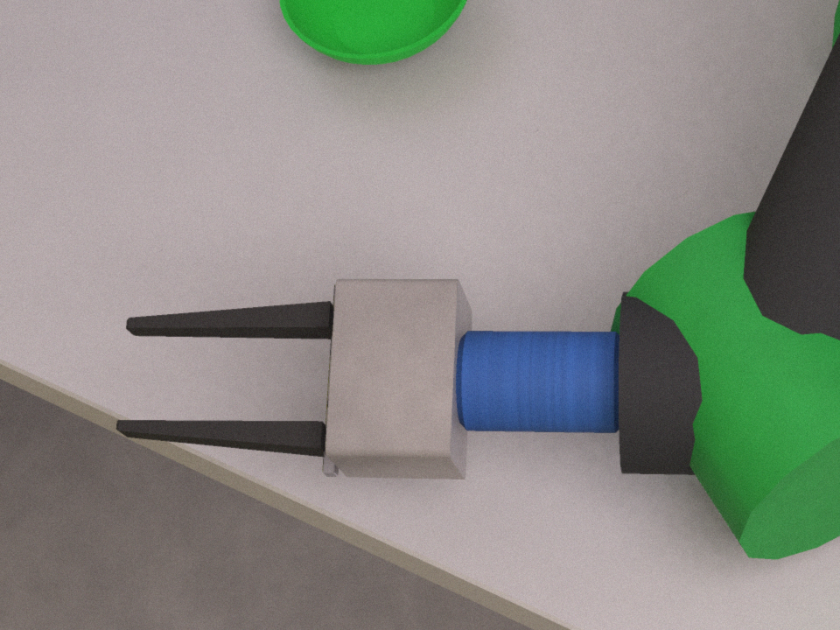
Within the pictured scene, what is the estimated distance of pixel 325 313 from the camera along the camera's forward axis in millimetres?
828

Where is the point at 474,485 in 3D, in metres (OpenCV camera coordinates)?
(0.028, 0.086, 0.879)

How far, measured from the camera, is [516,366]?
794 millimetres

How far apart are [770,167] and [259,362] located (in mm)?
298

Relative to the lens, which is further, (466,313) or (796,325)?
(466,313)

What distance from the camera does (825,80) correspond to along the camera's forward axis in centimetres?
75.1

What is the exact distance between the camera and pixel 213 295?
3.160 feet

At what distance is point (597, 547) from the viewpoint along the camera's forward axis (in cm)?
85.2

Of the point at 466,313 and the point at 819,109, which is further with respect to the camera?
the point at 466,313

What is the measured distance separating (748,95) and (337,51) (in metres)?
0.24

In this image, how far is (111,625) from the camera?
163.2cm

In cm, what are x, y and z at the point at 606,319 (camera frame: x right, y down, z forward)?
(9.8, 0.3, 91.8)

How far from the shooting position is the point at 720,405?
75.3 cm

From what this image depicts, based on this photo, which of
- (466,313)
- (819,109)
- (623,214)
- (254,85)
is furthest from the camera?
(254,85)

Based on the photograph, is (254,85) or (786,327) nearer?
(786,327)

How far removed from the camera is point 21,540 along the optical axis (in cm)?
169.4

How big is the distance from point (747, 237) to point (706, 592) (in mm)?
176

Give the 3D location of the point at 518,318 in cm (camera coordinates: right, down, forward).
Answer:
(5.2, 0.2, 92.6)

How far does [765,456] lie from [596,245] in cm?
23.5

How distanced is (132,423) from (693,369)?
10.51 inches

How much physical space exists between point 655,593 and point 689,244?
0.571 ft

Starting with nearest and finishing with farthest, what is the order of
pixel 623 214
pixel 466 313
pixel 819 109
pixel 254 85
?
pixel 819 109 < pixel 466 313 < pixel 623 214 < pixel 254 85

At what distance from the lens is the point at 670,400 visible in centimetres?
76.4
